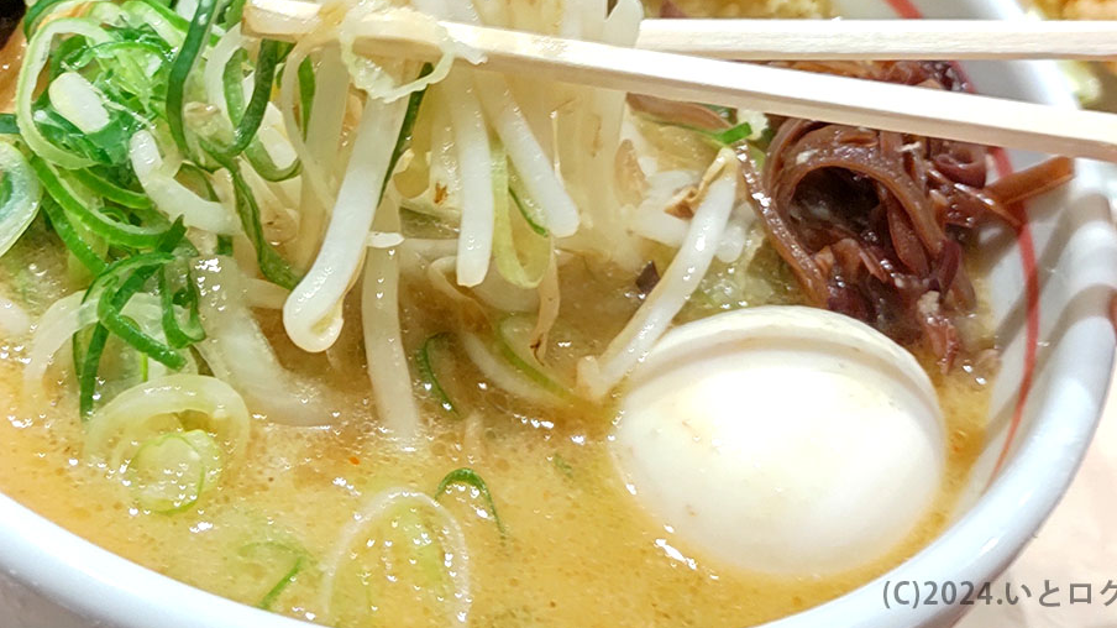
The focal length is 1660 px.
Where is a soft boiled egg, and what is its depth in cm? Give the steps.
Pixel: (781, 439)
Edge pixels: (618, 422), (944, 460)
Size in the image = √((944 - 618)² + (460 - 422)²) = 328 px
Real size ≈ 4.7 cm
Distance from the camera = focal length × real size / size in the image = 1660 × 4.7 / 328 = 23.8 cm
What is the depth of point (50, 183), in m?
0.235
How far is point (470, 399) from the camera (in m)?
0.241
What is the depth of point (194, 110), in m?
0.238
